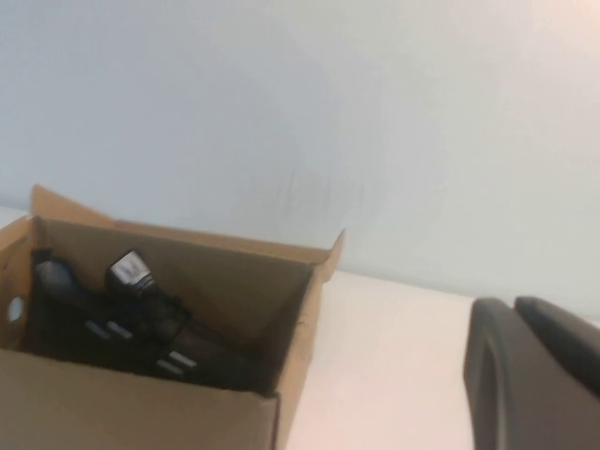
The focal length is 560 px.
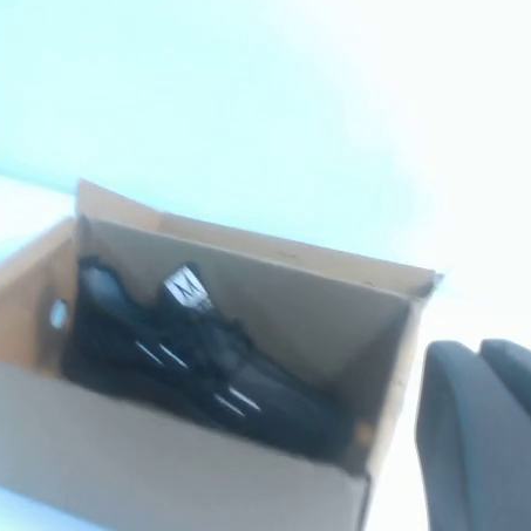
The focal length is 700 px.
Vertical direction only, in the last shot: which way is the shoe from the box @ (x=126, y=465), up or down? Up
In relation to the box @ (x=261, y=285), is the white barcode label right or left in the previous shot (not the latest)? Left
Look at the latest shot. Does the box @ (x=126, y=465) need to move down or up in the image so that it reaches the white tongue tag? Up
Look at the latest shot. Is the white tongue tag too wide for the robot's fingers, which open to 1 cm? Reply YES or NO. YES
